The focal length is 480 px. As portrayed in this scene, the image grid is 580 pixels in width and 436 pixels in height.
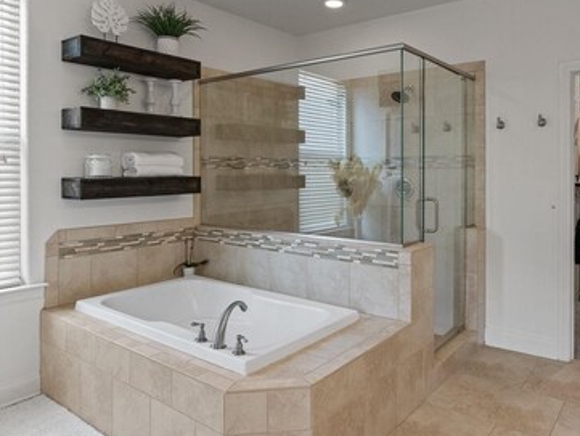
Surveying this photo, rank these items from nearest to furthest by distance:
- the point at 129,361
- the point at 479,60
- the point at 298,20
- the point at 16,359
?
the point at 129,361, the point at 16,359, the point at 479,60, the point at 298,20

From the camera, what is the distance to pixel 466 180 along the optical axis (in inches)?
140

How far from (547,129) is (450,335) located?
62.1 inches

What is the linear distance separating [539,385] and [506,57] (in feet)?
7.27

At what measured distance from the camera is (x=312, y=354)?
7.37ft

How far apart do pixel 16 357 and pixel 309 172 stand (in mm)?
2059

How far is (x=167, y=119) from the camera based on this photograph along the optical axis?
3342 millimetres

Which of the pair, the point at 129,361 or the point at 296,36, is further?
the point at 296,36

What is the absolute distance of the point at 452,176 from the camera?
3344mm

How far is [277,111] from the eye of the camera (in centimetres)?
347

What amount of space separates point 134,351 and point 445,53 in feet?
9.82

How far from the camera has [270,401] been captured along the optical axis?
1939 millimetres

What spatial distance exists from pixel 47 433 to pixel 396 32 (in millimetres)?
3607

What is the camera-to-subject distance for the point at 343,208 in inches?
123

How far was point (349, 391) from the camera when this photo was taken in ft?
7.09

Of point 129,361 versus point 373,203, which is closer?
point 129,361

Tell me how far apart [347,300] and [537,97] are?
75.9 inches

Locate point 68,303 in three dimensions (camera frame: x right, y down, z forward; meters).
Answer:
(-1.36, 0.51, 3.09)

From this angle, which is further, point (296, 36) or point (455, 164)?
point (296, 36)

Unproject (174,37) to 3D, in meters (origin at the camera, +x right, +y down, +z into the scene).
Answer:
(-0.81, -1.28, 3.36)

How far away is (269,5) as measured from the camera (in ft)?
12.1

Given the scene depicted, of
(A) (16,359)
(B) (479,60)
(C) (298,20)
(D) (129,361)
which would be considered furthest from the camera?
(C) (298,20)

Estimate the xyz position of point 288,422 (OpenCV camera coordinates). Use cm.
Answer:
(0, 79, 195)
